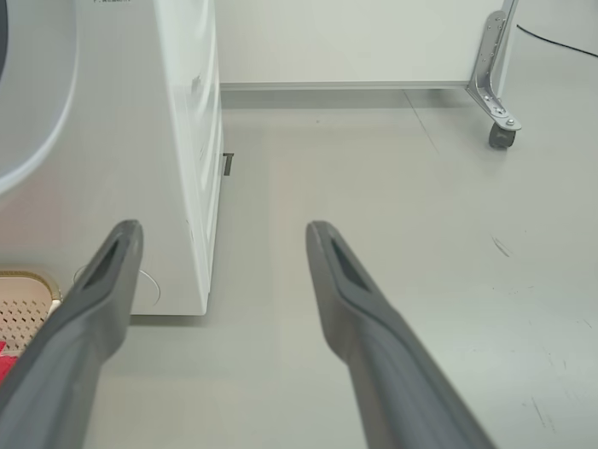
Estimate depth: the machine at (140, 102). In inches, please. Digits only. 13.4
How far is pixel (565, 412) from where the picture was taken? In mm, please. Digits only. 549
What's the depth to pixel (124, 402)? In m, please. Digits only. 0.485
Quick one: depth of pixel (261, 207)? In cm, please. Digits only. 79.1
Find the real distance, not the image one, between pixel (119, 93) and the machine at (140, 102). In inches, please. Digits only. 0.8
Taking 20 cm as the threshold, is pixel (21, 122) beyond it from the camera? Yep.
